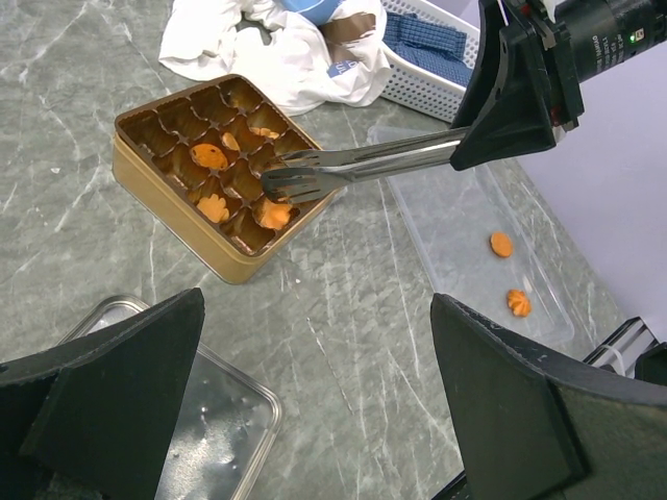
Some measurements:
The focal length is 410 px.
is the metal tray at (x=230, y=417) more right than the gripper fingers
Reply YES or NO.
NO
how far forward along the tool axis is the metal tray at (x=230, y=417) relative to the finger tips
about 3.1 centimetres
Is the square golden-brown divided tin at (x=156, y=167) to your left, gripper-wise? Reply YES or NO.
YES
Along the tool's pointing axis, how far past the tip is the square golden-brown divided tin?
about 22.8 centimetres
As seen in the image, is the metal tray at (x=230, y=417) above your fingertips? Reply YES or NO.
NO
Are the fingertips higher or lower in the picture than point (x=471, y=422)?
higher
